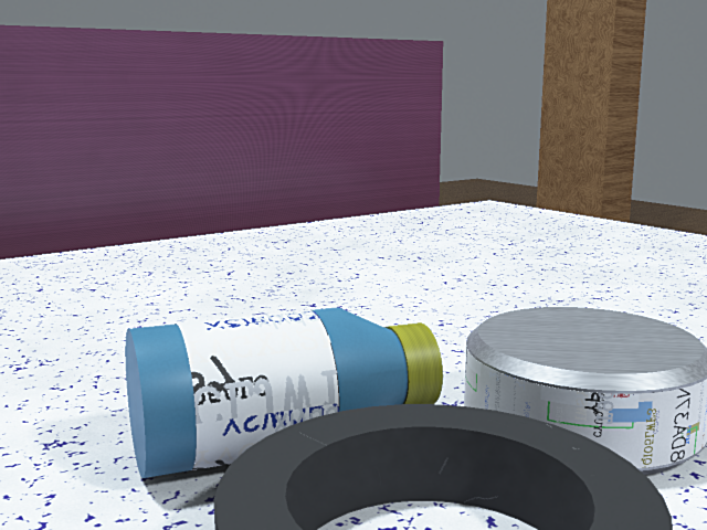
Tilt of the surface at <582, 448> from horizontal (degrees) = 0
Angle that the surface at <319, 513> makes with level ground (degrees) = 90
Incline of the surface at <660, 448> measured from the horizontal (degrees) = 90
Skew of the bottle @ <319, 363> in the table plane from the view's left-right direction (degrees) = 21
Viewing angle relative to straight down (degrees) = 77
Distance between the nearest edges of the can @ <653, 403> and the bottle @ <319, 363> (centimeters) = 1
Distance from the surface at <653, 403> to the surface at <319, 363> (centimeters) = 10
